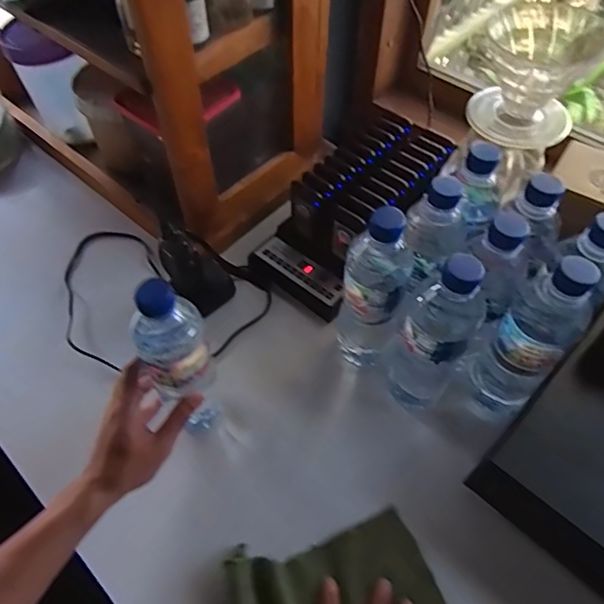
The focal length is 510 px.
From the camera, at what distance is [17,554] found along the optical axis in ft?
1.336

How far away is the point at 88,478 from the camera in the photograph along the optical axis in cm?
44.7

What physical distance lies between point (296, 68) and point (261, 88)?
51 mm

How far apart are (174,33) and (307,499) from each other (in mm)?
490

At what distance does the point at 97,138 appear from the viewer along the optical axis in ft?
2.549

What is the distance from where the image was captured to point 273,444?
56.2 centimetres

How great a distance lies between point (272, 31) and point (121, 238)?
33.7cm

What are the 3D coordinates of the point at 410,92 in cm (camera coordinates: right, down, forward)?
(18.0, -34.9, 85.8)

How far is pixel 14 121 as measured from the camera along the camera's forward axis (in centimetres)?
79.4

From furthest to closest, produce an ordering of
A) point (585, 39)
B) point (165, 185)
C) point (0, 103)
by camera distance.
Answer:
point (0, 103), point (165, 185), point (585, 39)

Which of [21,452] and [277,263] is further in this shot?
[21,452]

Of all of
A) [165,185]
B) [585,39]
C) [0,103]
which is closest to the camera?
[585,39]

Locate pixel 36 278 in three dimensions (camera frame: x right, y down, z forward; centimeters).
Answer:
(-40.8, -3.6, 76.2)

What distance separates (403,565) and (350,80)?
68.5cm

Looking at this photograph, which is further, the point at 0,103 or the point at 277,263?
the point at 0,103

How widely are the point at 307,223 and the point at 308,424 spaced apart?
26.0 cm

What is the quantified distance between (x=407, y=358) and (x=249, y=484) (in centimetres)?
21.4

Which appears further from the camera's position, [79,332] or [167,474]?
[79,332]

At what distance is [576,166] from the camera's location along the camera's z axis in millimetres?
540

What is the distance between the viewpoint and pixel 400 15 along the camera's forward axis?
29.82 inches

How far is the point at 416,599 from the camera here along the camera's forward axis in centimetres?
48.0

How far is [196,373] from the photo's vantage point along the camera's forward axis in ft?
1.524

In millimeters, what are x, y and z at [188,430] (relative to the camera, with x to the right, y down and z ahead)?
(-124, 140, 548)
